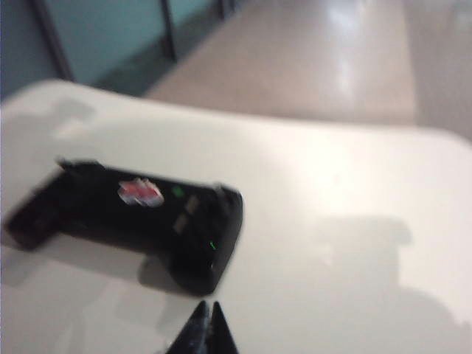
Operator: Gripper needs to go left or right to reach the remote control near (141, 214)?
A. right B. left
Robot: B.
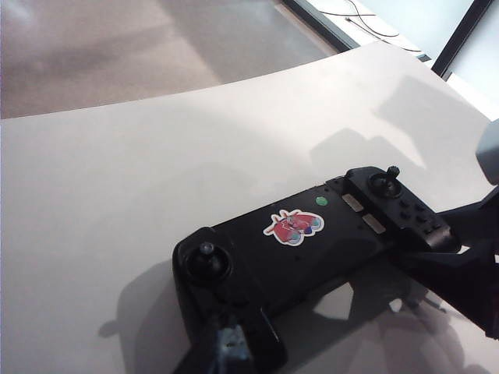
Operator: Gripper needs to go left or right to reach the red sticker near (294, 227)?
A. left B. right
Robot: B.
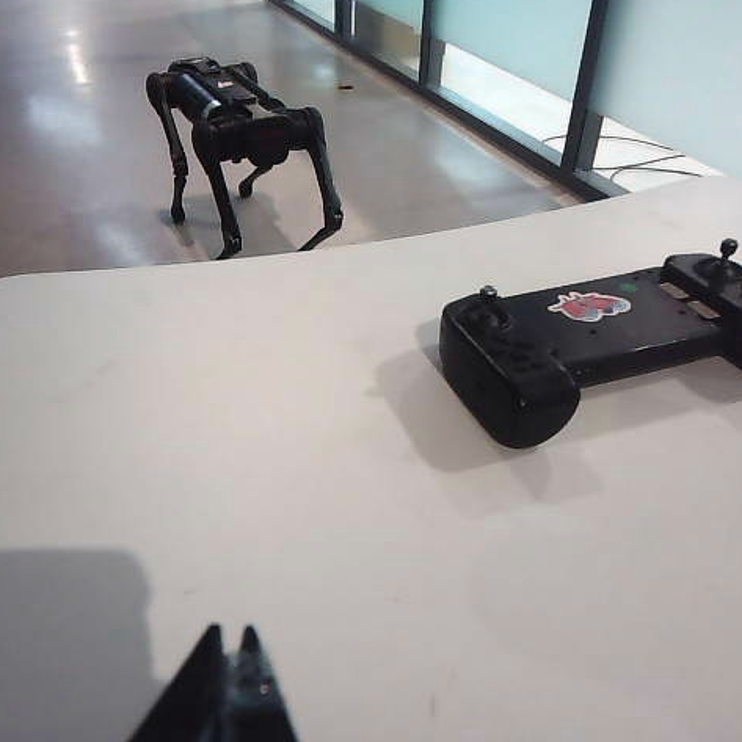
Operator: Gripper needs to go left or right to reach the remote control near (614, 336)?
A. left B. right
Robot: B.
